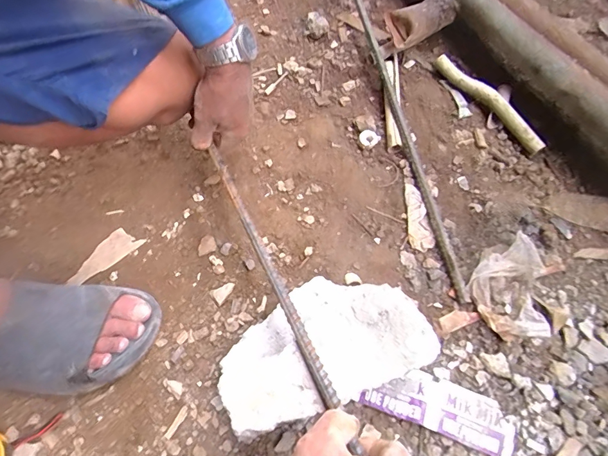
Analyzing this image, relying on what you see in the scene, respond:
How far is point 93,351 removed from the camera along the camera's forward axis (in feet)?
1.398

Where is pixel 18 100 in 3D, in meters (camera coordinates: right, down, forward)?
(-0.272, -0.121, 0.378)

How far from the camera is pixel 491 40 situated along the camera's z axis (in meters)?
0.675

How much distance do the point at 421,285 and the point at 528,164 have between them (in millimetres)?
259

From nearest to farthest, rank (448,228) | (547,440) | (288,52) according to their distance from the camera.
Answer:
(547,440) → (448,228) → (288,52)

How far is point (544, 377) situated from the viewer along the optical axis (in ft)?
1.434

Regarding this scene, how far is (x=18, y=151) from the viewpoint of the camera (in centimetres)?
61.2

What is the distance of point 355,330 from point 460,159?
34.4 centimetres

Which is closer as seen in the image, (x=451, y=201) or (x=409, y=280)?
(x=409, y=280)

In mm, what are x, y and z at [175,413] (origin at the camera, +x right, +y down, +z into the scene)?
(-141, 204, 435)

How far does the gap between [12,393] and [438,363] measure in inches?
18.75

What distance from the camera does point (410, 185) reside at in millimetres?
545

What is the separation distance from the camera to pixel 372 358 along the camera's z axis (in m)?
0.356

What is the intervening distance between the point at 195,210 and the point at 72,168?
0.212 meters

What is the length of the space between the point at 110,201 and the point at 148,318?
0.643 feet

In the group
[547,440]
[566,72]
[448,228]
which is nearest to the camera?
[547,440]

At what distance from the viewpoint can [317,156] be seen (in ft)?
1.899

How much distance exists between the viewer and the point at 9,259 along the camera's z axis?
52.3 centimetres

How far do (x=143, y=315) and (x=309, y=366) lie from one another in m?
0.226

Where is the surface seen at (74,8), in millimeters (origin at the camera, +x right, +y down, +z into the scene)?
(-227, -217, 392)

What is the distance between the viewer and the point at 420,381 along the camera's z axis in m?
0.433

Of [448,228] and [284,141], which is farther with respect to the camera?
[284,141]

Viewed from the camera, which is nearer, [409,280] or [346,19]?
[409,280]
